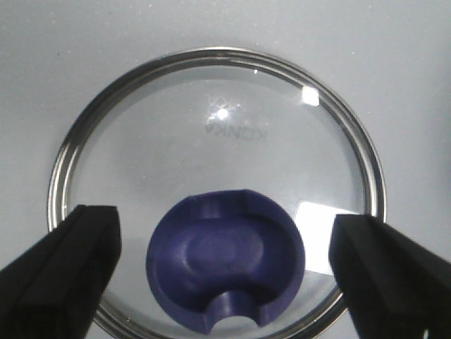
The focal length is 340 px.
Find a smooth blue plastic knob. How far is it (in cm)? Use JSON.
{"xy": [225, 265], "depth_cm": 13.5}
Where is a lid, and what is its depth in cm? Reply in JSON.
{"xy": [215, 141], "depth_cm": 18.3}
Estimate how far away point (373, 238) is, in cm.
9.2
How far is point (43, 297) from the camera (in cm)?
6.8
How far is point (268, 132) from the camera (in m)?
0.18
